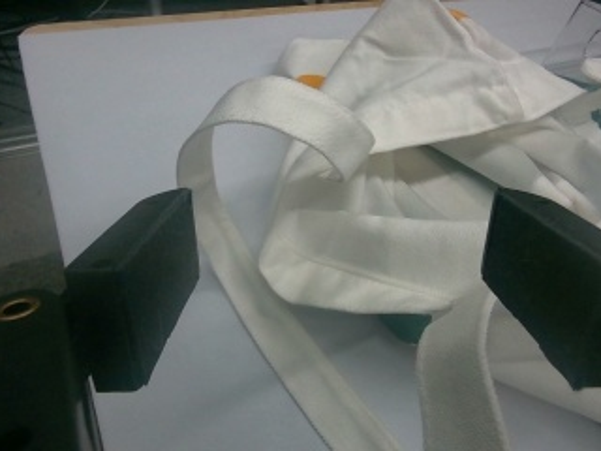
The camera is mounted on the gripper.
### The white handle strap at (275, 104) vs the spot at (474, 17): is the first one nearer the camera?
yes

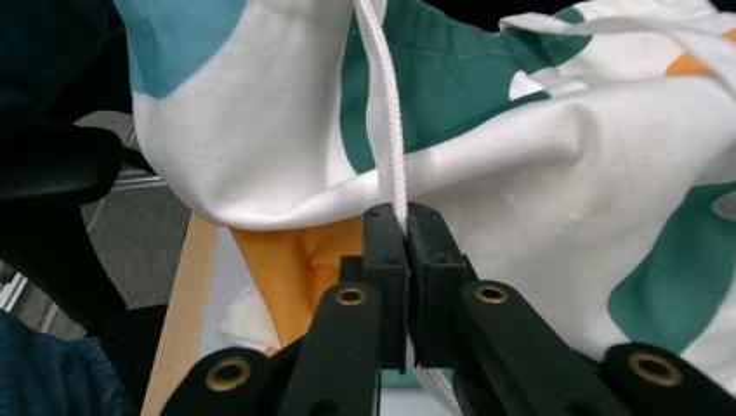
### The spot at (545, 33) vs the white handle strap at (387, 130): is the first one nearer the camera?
no

